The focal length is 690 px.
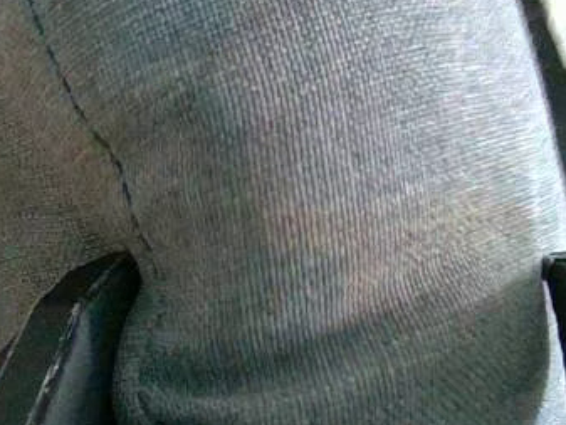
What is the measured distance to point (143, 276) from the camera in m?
0.094

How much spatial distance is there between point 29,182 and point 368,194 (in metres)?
0.052

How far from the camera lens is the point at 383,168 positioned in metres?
0.086

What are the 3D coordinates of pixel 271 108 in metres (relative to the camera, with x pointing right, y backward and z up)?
(-0.001, -0.082, 0.013)

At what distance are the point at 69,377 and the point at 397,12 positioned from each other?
59 mm

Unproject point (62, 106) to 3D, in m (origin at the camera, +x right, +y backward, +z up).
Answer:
(-0.030, -0.094, 0.014)

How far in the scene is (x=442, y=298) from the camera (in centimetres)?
9.1

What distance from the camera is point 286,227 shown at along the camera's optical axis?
84 millimetres

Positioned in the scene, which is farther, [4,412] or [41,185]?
[41,185]

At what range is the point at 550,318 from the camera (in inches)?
4.14

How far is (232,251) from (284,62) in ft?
0.079

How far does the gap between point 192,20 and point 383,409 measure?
54 millimetres

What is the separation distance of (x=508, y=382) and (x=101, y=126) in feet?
0.216

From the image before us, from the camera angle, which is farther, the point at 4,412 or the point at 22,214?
the point at 22,214

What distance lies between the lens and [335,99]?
0.275 ft

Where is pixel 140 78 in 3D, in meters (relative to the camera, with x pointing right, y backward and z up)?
(-0.018, -0.086, 0.017)

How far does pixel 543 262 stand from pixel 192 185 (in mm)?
55

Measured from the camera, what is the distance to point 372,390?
87 mm

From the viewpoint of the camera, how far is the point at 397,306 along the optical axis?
0.089 metres

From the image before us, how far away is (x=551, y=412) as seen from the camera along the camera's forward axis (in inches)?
3.97

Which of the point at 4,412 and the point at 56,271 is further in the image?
the point at 56,271
